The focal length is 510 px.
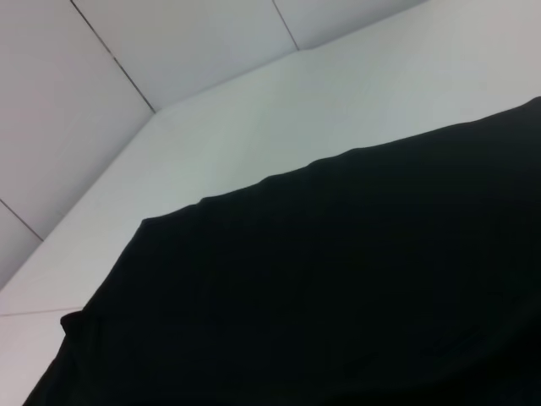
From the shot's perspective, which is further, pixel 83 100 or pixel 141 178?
pixel 83 100

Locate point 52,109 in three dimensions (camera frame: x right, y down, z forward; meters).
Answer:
(-0.426, -0.181, 0.988)

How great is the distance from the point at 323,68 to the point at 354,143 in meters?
0.282

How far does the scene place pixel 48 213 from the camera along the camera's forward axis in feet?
3.193

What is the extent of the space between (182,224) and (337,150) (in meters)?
0.224

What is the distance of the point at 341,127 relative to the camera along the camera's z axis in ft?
2.105

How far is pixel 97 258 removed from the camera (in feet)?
2.403

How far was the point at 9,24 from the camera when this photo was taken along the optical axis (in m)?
0.934

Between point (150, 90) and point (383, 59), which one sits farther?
point (150, 90)

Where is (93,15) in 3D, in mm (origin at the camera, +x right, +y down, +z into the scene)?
(-364, -378, 1035)

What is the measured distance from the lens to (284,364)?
0.389 meters

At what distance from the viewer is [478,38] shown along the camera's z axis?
0.632 metres

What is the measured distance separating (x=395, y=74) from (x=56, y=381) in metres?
0.541

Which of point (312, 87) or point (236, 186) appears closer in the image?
point (236, 186)

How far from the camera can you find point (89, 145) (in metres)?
1.043

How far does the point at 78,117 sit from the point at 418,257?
32.71 inches

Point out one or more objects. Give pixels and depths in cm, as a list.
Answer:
- shirt [321,304]: 41.8 cm

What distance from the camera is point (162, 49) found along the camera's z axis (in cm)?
104.2
